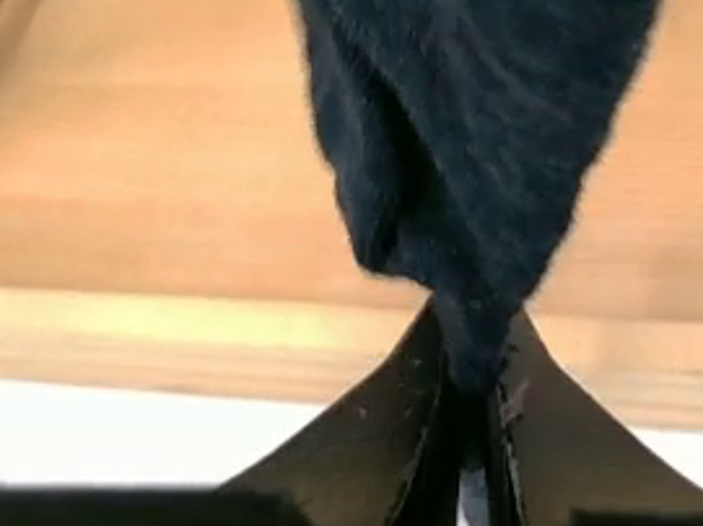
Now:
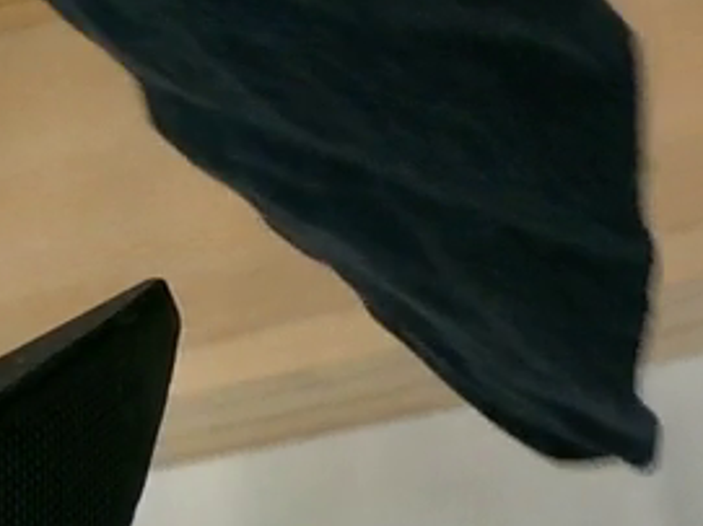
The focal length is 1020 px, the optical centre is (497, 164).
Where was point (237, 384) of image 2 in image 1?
hidden
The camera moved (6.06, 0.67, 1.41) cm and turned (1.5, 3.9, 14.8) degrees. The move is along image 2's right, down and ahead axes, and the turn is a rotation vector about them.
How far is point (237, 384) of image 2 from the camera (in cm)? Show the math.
In image 1: hidden, so can't triangulate
Depth by eye ≈ 28.9 cm
